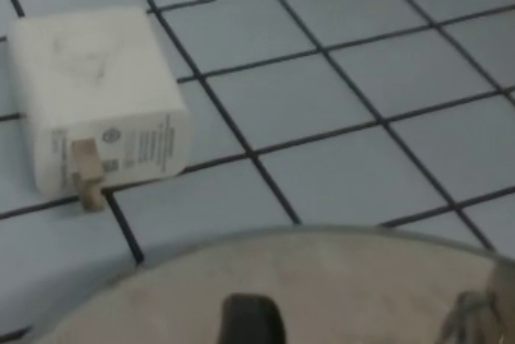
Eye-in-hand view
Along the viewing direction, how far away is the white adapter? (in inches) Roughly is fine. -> 10 inches.
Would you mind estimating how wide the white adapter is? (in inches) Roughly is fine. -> 2 inches.
